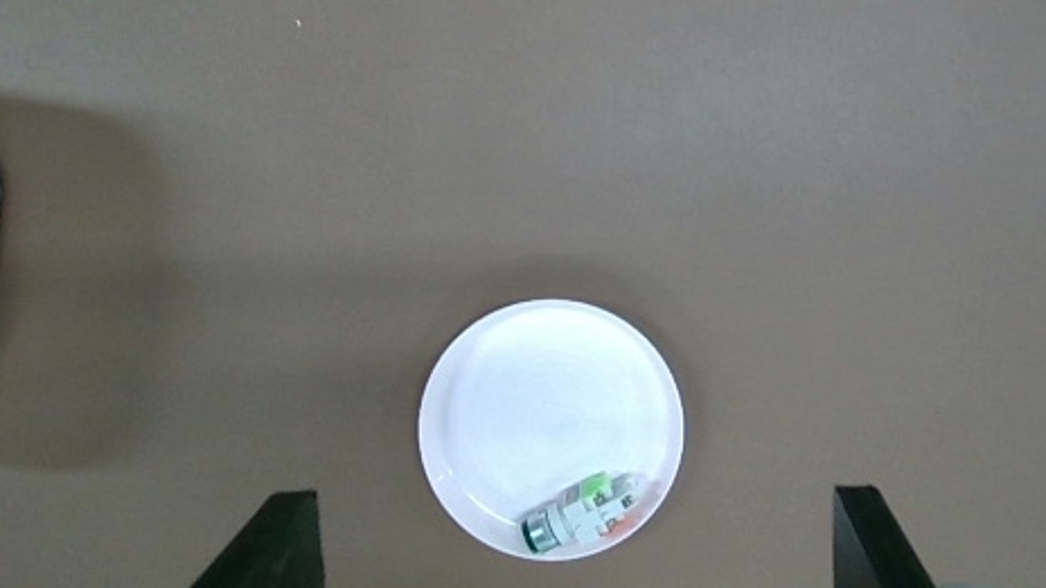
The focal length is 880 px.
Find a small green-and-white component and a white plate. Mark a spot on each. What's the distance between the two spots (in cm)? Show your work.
Small green-and-white component: at (584, 510), depth ≈ 59.8 cm
White plate: at (517, 399), depth ≈ 62.0 cm
Difference in the image plane ≈ 8.6 cm
Depth difference = 62.0 - 59.8 = 2.2 cm
Straight-line distance = √(difference in the image plane² + depth difference²) = √(8.6² + 2.2²) = 8.9 cm
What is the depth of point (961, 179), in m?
0.628
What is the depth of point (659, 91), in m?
0.621
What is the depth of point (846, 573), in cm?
14.3
